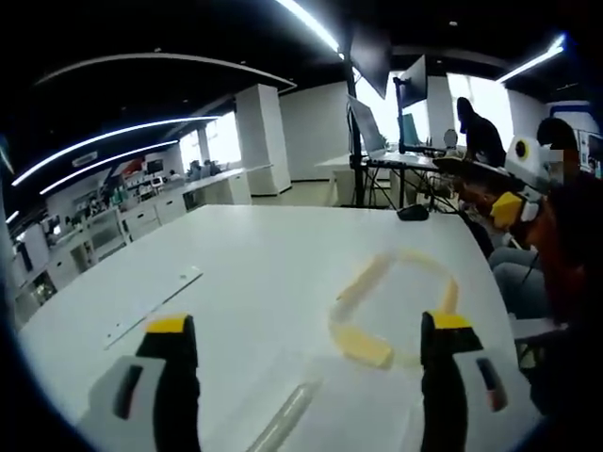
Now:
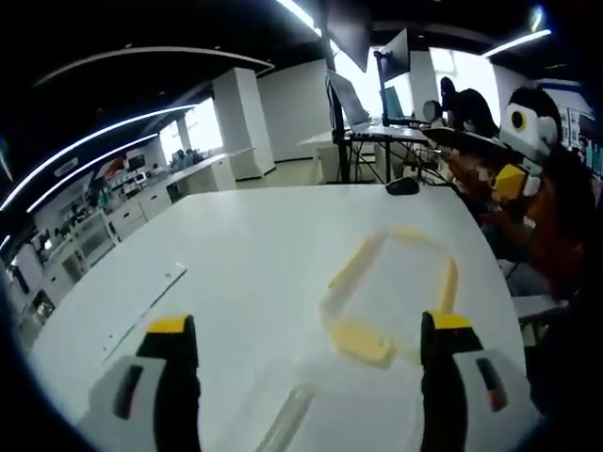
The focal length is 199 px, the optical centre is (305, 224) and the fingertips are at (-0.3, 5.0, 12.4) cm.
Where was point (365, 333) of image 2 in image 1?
[369, 340]
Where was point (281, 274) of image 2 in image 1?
[293, 285]
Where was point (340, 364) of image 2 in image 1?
[343, 367]
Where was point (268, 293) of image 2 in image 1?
[279, 301]
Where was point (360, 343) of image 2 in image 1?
[364, 348]
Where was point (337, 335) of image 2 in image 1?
[343, 341]
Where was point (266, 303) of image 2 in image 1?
[276, 310]
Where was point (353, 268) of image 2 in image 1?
[361, 284]
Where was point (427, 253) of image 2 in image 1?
[431, 275]
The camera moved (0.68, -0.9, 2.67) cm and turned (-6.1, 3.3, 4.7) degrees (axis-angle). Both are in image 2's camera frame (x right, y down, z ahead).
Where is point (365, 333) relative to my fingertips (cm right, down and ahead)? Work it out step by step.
In image 1: (369, 340)
Lens distortion: too large to triangulate
Depth by eye ≈ 17.7 cm
Right of the camera ≈ 6.2 cm
Down from the camera ≈ 11.3 cm
Offset = (right, down, depth) − fingertips = (6.2, 11.3, 17.7) − (-0.3, 5.0, 12.4) = (6.5, 6.3, 5.3) cm
Between the fingers? no
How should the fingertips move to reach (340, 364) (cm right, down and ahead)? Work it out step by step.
In image 1: (343, 367)
Lens distortion: large, but it mostly cancels out here
Corrected for the turn = (343, 367) rotated by (6.1, -3.3, -4.7) degrees = (339, 333)
Shift in y = 333 − 364 = -31 px
Pixels from centre = 333 − 224 = 109 px
Depth = (focal length × move down − pixels from centre × move ahead) ÷ shift = (199 × (-0.9) − 109 × 2.67) ÷ (-31) = (-179.1 − 291.03) ÷ (-31) = -470.13 ÷ (-31) = 15.2 cm
Right of the camera ≈ 3.3 cm
Down from the camera ≈ 13.3 cm
Offset = (right, down, depth) − fingertips = (3.3, 13.3, 15.2) − (-0.3, 5.0, 12.4) = (3.6, 8.3, 2.8) cm
Between the fingers? no
